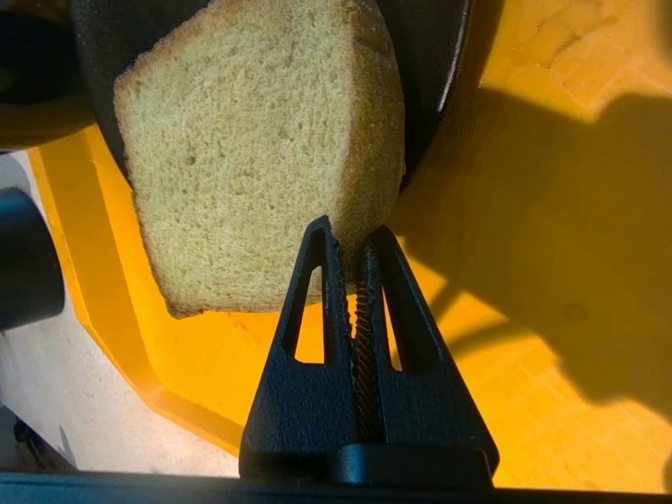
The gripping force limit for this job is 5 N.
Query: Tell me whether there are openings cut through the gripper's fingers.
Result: Yes, each finger has a long opening cut through it.
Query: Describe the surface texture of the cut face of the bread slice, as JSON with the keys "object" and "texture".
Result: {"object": "bread slice", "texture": "porous, with many tiny holes"}
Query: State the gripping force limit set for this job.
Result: 5 N
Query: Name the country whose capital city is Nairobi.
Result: Kenya
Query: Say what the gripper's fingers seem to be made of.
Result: Black plastic
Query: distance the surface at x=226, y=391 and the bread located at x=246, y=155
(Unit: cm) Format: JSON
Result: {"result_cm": 16.2}
